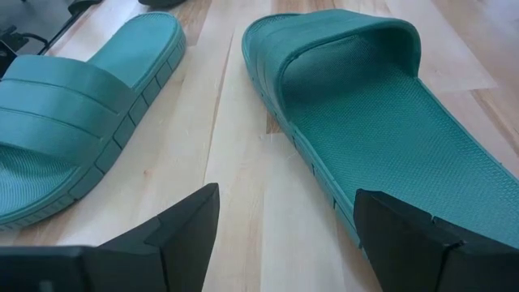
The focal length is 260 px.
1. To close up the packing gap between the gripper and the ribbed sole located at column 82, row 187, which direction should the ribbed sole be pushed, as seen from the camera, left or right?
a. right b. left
a
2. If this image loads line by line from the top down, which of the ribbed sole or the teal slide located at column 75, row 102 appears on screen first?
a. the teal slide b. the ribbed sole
a
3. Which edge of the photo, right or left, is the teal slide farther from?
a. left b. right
b
